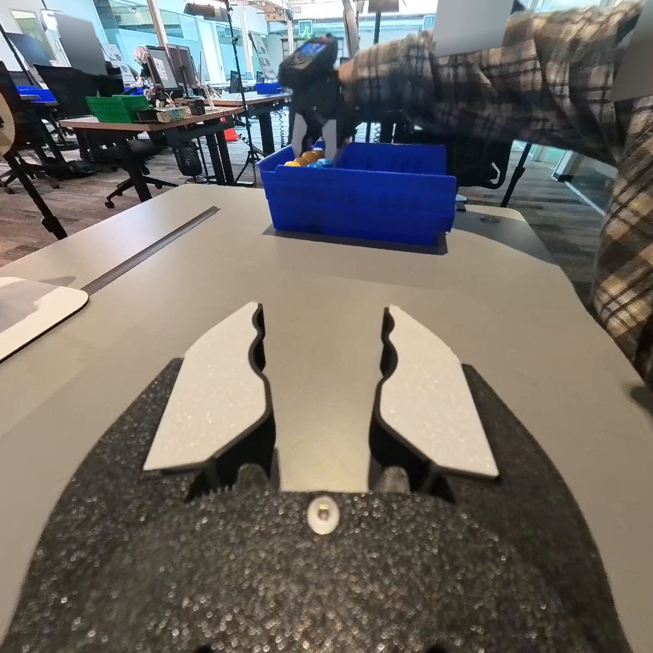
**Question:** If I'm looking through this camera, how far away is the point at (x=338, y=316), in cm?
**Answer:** 30 cm

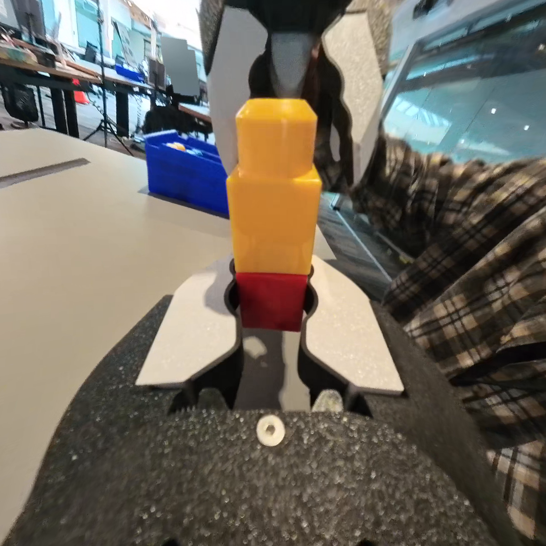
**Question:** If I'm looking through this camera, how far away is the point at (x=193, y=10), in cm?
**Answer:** 472 cm

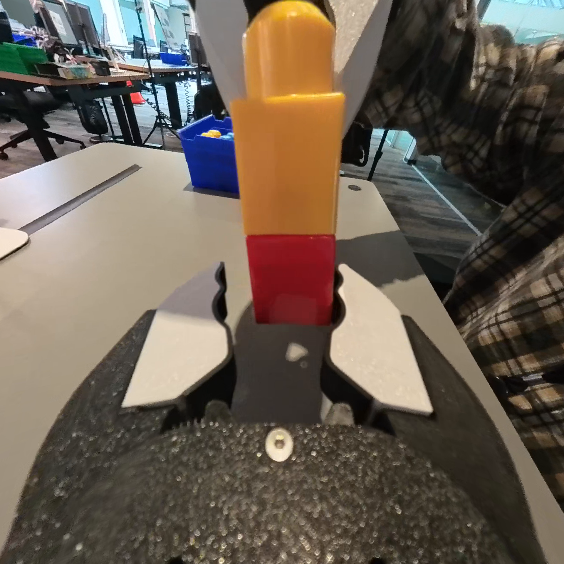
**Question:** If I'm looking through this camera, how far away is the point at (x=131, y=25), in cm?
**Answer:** 465 cm

